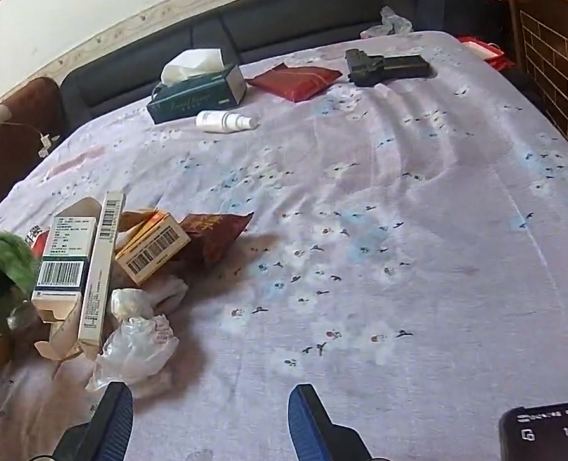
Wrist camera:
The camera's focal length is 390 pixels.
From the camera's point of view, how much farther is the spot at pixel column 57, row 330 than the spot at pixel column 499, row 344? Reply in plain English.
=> Around 3.7 centimetres, I think.
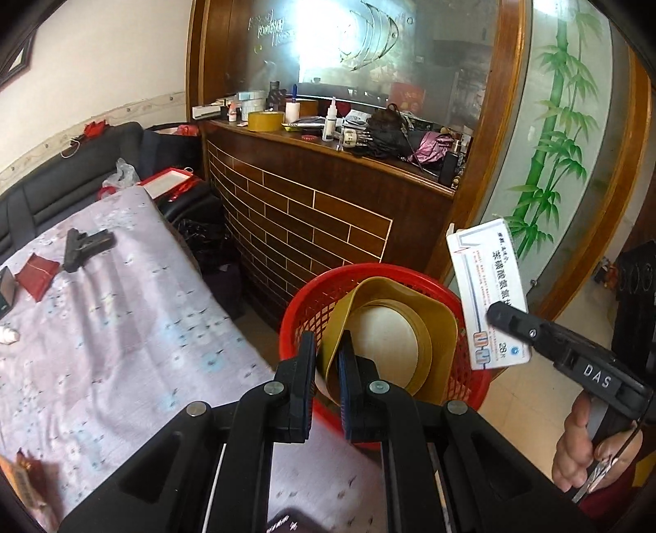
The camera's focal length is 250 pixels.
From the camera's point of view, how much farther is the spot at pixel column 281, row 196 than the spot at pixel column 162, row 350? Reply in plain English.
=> Around 46.7 centimetres, I think.
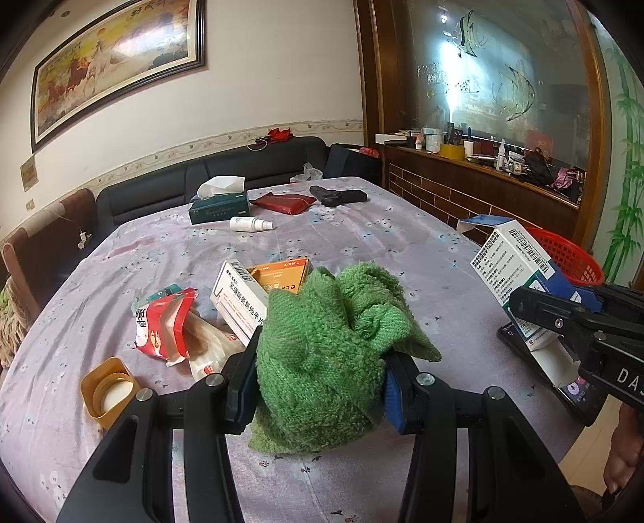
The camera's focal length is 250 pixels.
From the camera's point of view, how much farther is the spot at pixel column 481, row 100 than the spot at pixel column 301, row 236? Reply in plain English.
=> Around 23.3 centimetres, I think.
